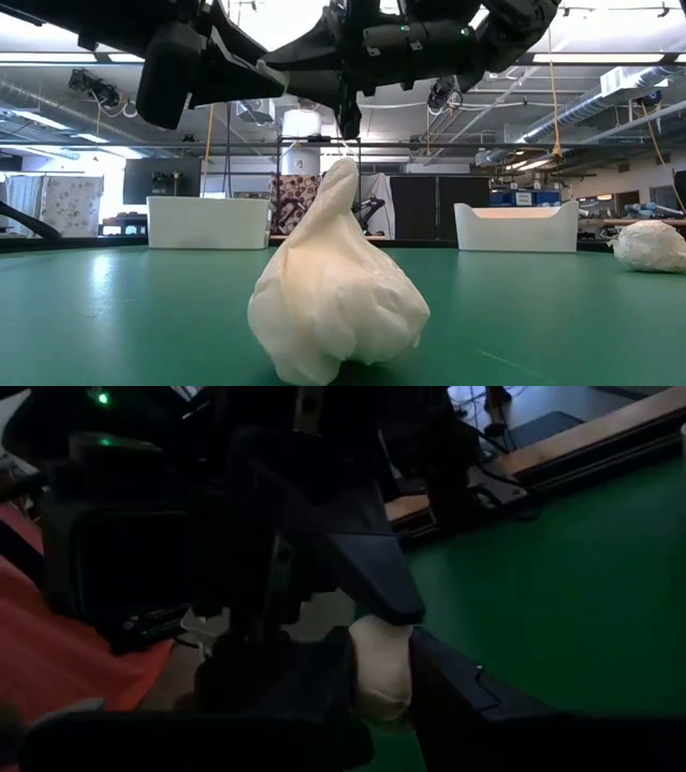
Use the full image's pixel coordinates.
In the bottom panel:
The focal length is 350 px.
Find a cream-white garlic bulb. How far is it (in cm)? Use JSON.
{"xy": [378, 667], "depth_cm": 9.4}
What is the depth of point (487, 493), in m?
0.434
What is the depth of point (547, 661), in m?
0.267
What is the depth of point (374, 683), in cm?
9.3
